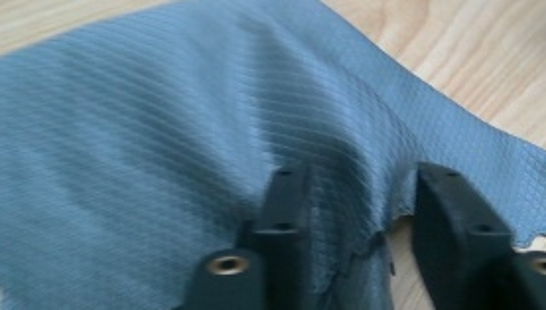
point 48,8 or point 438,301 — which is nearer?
point 438,301

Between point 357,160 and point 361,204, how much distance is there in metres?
0.010

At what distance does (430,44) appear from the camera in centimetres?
21.3

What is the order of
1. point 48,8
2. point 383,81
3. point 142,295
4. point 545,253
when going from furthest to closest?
1. point 48,8
2. point 383,81
3. point 142,295
4. point 545,253

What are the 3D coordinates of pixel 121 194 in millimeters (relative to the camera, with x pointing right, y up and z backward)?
(-36, -10, -108)

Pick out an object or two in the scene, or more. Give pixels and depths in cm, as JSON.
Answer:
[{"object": "grey cloth", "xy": [148, 125], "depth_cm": 11.0}]

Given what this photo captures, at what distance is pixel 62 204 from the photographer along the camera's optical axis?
125 millimetres

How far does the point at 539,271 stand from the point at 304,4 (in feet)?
0.410

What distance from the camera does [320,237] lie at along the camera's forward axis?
0.103 meters

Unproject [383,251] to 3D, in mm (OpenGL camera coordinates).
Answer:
(26, -22, -96)

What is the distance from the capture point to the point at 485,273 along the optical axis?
2.74 inches

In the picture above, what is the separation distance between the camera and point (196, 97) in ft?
0.366

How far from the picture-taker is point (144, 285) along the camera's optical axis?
0.102m

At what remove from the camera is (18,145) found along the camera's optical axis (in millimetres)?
132

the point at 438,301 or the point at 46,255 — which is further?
the point at 46,255

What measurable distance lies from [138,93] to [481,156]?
5.01 inches

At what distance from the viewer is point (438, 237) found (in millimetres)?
81

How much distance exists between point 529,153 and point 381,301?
0.113m
